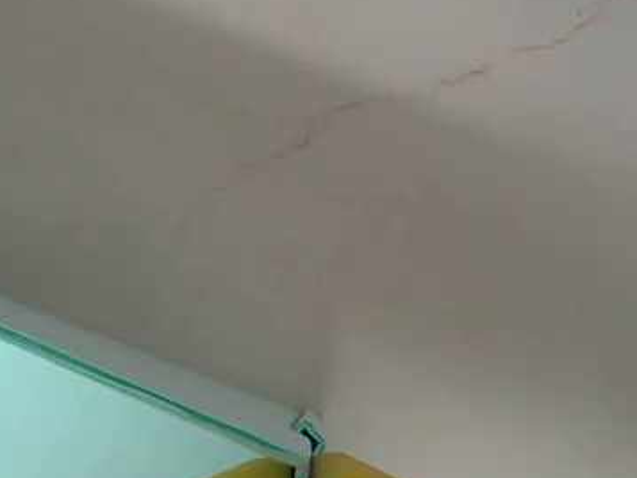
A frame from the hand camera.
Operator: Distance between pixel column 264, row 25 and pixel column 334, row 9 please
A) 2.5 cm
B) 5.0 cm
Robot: A
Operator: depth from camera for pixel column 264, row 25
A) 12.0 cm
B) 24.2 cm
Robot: B
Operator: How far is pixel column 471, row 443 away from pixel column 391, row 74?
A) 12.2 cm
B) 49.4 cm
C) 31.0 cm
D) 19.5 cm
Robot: A
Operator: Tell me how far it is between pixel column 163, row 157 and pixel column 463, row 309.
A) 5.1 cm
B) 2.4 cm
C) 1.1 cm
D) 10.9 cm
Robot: D
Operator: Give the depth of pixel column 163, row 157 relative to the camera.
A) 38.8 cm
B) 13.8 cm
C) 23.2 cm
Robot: C
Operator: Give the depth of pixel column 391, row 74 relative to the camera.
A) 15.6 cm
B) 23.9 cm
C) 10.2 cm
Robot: B
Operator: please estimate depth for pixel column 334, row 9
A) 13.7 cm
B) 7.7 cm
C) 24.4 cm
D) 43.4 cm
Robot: C
